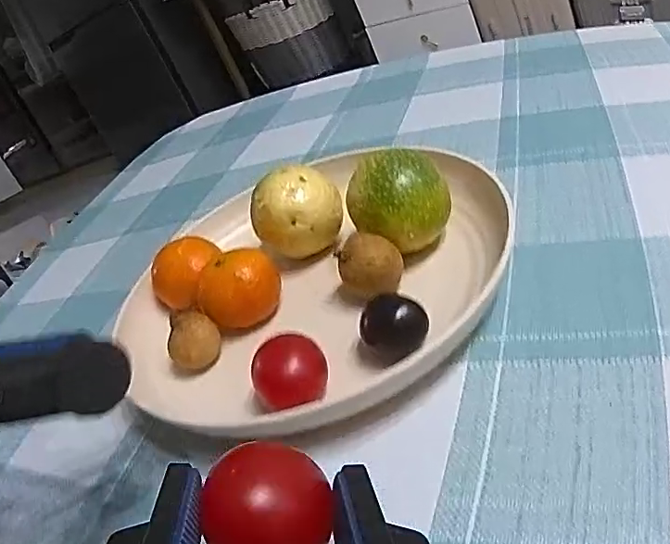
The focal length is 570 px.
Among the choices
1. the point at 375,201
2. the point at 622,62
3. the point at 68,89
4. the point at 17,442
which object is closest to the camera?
the point at 375,201

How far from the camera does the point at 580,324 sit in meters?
0.203

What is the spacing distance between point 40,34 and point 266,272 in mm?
2271

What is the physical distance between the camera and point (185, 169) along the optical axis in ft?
1.717

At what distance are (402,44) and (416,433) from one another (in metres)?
1.688

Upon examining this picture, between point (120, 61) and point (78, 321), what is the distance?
74.49 inches

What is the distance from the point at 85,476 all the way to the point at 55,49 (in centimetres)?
225.2

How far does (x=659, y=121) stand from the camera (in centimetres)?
30.0

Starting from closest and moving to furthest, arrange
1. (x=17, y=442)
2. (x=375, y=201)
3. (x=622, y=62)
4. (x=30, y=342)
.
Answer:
1. (x=30, y=342)
2. (x=375, y=201)
3. (x=17, y=442)
4. (x=622, y=62)

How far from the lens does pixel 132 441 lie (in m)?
0.237

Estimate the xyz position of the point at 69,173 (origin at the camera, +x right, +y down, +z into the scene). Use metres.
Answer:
(-1.335, -0.535, 2.660)

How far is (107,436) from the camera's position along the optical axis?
24.6 cm

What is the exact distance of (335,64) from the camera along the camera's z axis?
182.6 centimetres

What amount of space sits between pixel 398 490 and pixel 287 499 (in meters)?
0.076

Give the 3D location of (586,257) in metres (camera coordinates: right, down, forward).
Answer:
(0.109, -0.009, 0.231)

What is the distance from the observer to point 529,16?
147.5 cm

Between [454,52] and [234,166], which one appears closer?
[234,166]

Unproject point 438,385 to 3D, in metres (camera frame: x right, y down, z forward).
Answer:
(0.039, 0.041, 0.205)

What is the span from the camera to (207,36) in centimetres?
202.7

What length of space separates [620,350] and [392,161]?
0.126 meters

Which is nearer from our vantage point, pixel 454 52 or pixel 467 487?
pixel 467 487

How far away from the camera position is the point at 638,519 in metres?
0.135
